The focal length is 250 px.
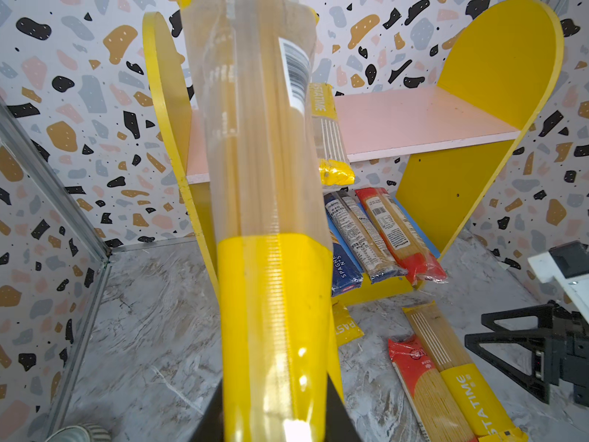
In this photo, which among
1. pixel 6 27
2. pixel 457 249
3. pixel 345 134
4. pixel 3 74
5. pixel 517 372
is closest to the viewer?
pixel 517 372

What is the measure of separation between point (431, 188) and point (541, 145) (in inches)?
14.50

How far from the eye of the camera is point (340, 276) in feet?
1.573

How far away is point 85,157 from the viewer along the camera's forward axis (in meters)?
0.571

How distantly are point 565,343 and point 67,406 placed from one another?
0.789m

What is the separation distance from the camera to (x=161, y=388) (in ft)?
1.585

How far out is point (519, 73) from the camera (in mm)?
394

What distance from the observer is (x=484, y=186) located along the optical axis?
462mm

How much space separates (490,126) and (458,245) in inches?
19.12

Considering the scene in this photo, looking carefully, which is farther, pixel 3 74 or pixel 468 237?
pixel 468 237

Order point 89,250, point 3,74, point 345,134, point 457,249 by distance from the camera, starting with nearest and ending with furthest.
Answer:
1. point 345,134
2. point 3,74
3. point 89,250
4. point 457,249

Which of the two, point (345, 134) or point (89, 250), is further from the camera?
point (89, 250)

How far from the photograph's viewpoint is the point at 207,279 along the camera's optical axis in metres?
0.669

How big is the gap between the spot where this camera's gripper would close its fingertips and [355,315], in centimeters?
57.2

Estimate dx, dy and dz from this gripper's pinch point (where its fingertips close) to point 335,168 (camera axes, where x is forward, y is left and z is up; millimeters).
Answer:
(188, -50, 109)

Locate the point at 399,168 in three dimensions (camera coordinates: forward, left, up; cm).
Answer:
(85.7, -34.6, 15.9)

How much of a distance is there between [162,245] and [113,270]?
14.2 centimetres

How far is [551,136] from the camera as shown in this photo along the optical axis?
26.53 inches

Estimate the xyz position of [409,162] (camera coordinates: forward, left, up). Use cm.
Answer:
(64.3, -28.5, 13.5)

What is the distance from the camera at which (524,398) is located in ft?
1.675

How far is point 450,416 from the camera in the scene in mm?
452

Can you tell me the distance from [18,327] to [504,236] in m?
1.246

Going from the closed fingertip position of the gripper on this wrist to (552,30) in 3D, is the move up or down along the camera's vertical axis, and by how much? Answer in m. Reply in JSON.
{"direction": "up", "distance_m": 0.284}

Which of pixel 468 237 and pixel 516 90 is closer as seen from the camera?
pixel 516 90

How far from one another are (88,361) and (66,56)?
584 mm

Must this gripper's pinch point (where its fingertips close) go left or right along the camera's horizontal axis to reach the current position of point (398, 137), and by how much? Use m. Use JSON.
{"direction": "right", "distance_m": 0.158}

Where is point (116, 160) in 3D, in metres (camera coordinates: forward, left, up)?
(0.594, 0.441, 0.139)
